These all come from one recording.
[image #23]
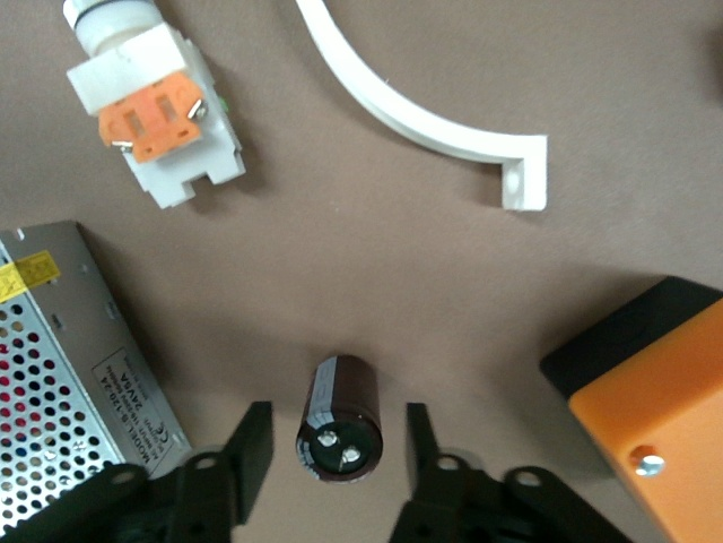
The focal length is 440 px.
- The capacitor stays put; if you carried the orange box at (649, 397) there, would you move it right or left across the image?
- Left.
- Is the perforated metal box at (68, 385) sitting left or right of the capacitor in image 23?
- Left.
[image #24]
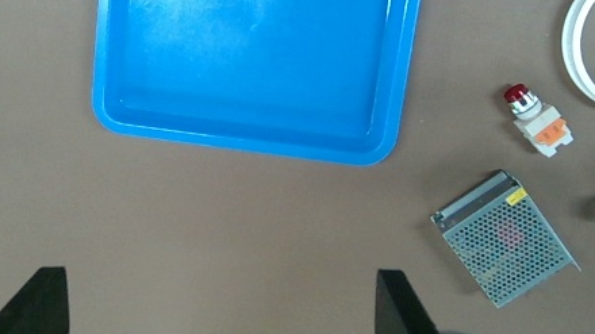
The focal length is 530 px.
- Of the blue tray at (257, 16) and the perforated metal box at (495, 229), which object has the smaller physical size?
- The perforated metal box.
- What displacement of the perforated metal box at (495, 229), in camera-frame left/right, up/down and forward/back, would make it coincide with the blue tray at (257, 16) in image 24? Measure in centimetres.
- 25.6 cm to the left, 23.0 cm up and 1.4 cm forward.
